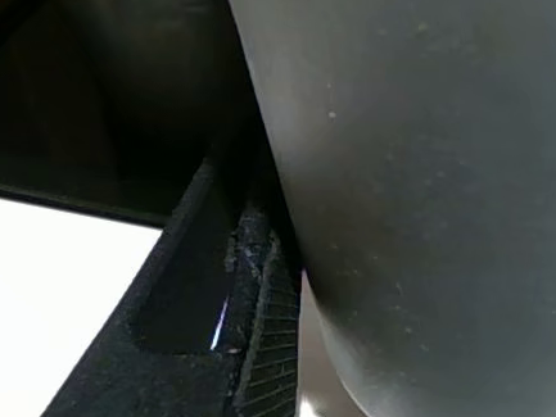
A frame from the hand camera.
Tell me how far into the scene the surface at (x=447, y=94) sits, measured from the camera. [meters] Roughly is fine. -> Approximately 0.06 m.
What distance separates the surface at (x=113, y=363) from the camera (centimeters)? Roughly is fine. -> Its depth is about 9 cm.
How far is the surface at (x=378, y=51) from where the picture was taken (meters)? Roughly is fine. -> Roughly 0.06 m from the viewpoint.
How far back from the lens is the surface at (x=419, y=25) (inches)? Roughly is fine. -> That's 2 in.
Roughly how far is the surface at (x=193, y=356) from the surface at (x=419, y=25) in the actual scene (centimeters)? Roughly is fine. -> Approximately 4 cm.
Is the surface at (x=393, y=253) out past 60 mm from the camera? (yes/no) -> Yes.
